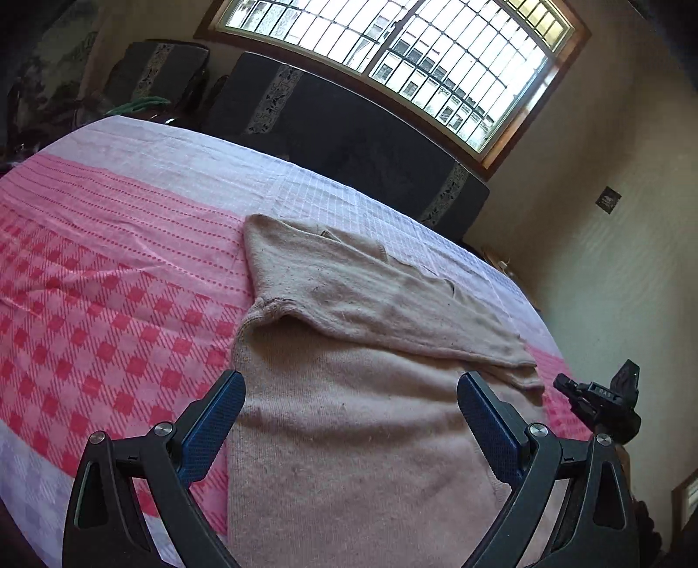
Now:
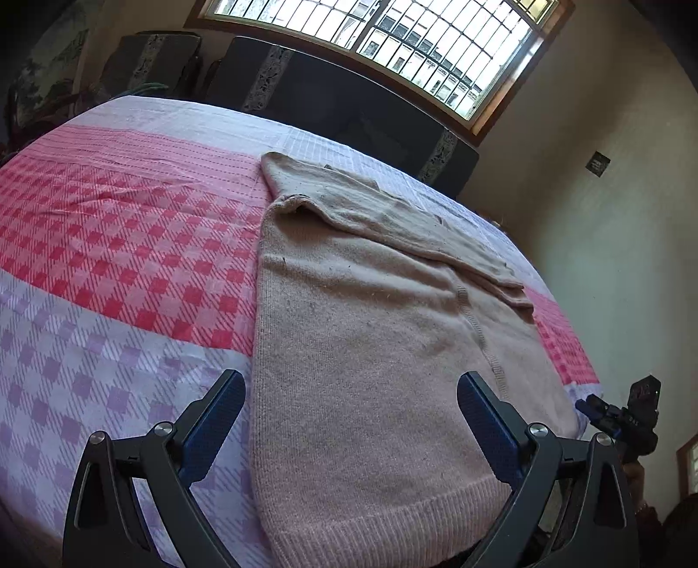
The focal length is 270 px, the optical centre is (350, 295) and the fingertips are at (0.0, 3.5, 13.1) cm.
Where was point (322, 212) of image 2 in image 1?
[312, 320]
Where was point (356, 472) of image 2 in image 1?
out of view
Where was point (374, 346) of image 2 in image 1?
[365, 506]
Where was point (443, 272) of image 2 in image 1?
[454, 377]
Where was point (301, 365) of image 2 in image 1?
[282, 544]
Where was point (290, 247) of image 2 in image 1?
[269, 379]
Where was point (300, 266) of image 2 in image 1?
[280, 414]
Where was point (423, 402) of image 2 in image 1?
[414, 554]
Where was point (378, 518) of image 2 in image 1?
out of view
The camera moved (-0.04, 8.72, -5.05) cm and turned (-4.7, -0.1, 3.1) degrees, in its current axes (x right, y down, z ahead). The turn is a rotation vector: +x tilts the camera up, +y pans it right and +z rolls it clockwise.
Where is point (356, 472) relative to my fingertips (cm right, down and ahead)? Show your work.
Match in image 1: out of view, so can't triangulate
Depth ~ 12.5 cm
Right of the camera ~ 0.3 cm
Down from the camera ~ 9.7 cm
Offset = (right, down, depth) - fingertips = (0.3, 9.7, 12.5) - (0.0, 3.5, 13.1) = (0.3, 6.2, -0.6) cm
Between the fingers? no
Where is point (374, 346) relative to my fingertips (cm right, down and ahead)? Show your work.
Match in image 1: (365, 506)
Lens distortion: too large to triangulate
Depth ~ 19.7 cm
Right of the camera = (x - centre x) * depth / focal length = (374 - 350) * 19.7 / 270 = 1.8 cm
Down from the camera = (y - centre y) * depth / focal length = (346 - 295) * 19.7 / 270 = 3.7 cm
Offset = (right, down, depth) - fingertips = (1.8, 3.7, 19.7) - (0.0, 3.5, 13.1) = (1.8, 0.2, 6.6) cm
Between the fingers? no
